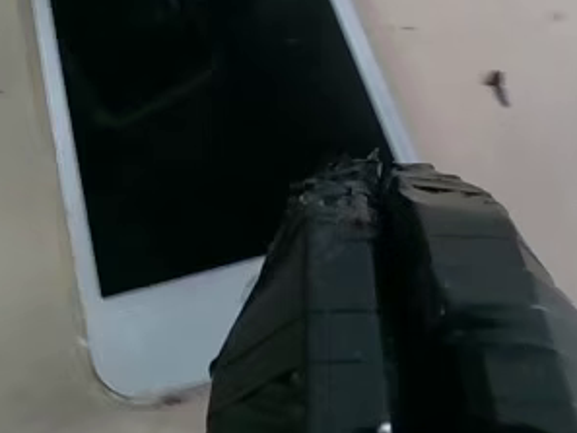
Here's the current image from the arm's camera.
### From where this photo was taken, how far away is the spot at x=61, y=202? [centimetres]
13.2 cm

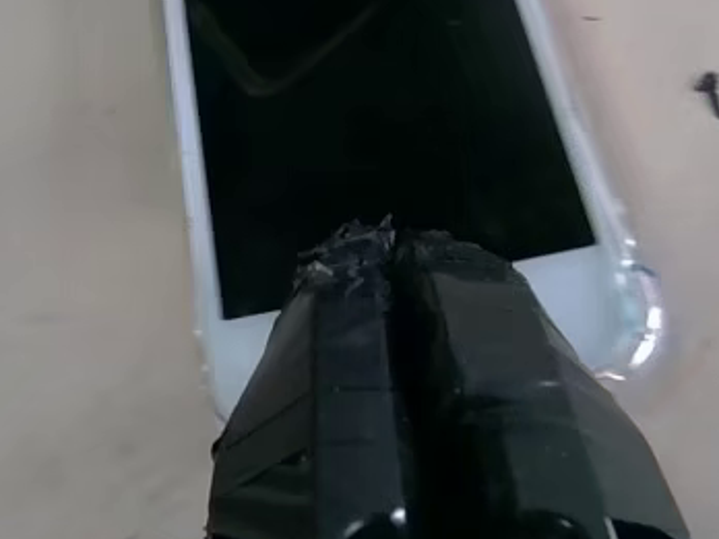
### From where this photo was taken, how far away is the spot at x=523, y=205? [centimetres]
11.3 cm

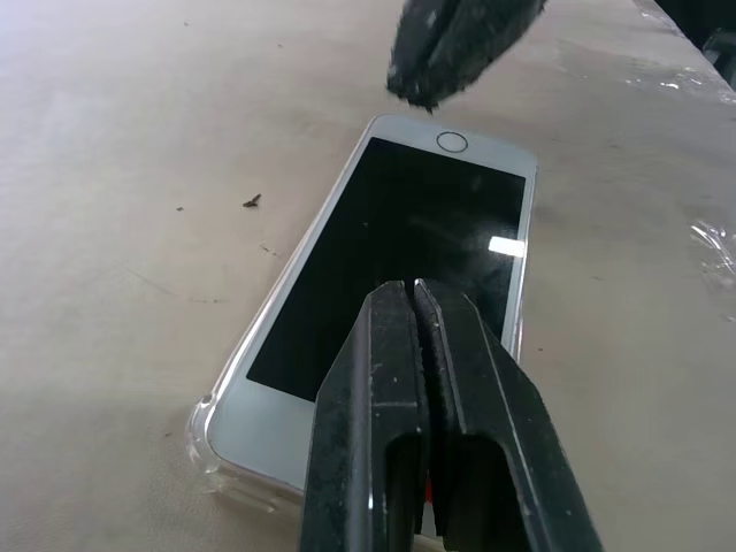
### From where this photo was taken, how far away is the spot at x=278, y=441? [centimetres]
8.2 cm

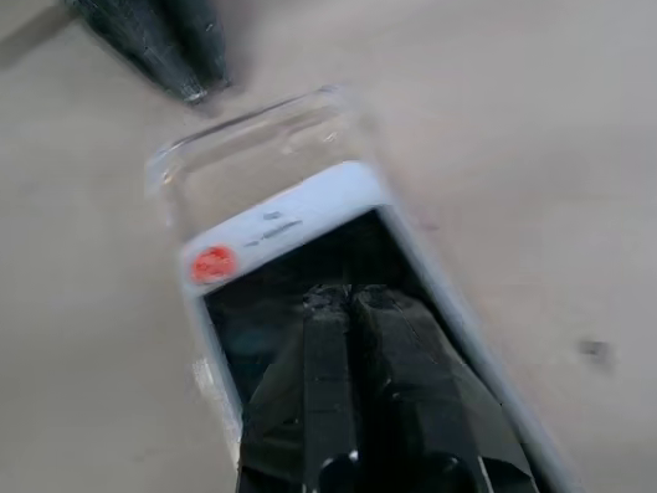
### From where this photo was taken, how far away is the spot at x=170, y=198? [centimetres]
13.7 cm

